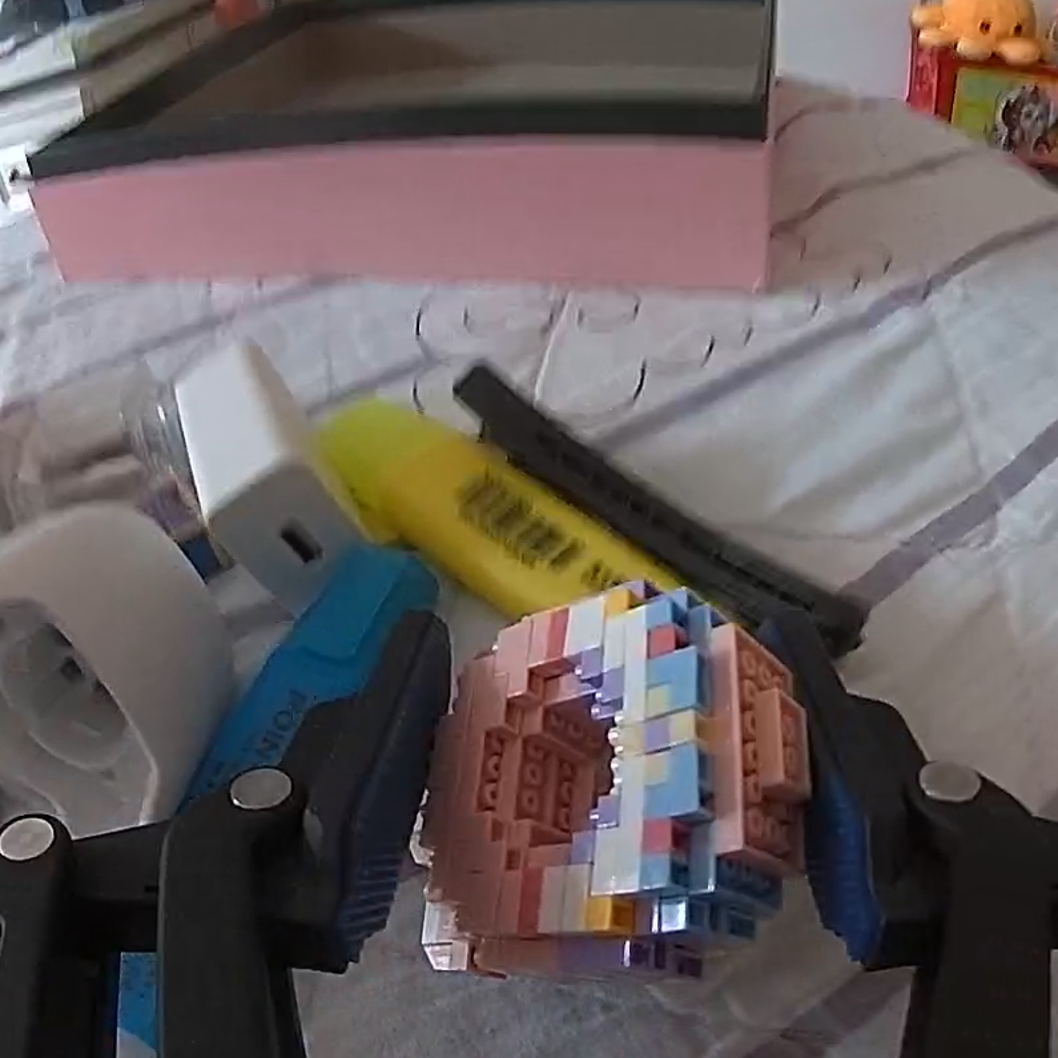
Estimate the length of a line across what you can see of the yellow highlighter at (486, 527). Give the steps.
Actual size ~ 2.5 cm
Edges: (455, 580), (519, 473)
Size in the image = sqrt((519 - 455)**2 + (580 - 473)**2) = 125 px
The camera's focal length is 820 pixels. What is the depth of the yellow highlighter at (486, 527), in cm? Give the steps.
Distance from the camera = focal length * actual size / size in the image = 820 * 2.5 / 125 = 16.4 cm
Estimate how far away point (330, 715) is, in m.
0.090
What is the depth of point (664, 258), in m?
0.235
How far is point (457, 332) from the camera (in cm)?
23.2
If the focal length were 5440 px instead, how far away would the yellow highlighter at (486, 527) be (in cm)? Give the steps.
Distance from the camera = focal length * actual size / size in the image = 5440 * 2.5 / 125 = 108.8 cm
